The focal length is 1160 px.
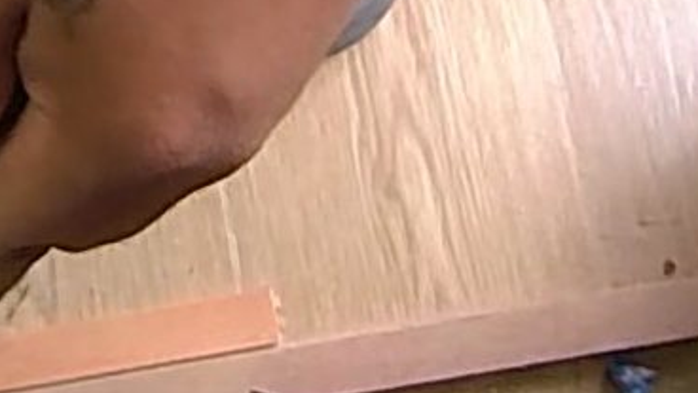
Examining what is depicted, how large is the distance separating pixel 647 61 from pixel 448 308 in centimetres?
18.3

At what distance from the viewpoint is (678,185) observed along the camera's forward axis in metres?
0.67

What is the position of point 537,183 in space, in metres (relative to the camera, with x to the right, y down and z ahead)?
(0.103, -0.008, 0.665)

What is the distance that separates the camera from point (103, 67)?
192 millimetres

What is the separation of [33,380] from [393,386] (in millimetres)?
192

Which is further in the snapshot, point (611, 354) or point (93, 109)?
point (611, 354)

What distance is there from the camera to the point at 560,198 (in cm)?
66.5

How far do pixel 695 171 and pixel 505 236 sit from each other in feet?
0.37

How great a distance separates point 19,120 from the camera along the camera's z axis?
20.9 centimetres

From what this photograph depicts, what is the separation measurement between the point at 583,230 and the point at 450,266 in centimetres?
7.6

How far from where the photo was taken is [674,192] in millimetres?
672

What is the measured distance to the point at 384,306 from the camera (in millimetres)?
643

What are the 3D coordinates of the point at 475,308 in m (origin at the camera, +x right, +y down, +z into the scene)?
(0.067, 0.060, 0.644)

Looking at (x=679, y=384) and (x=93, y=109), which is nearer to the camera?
(x=93, y=109)

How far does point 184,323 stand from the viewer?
0.63 metres

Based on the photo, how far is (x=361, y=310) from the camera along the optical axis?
64.1 cm

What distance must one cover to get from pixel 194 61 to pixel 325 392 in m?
0.44

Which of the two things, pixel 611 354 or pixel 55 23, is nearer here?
pixel 55 23

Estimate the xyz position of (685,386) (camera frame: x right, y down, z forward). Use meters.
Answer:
(0.178, 0.101, 0.653)

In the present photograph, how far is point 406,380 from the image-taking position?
0.63 metres
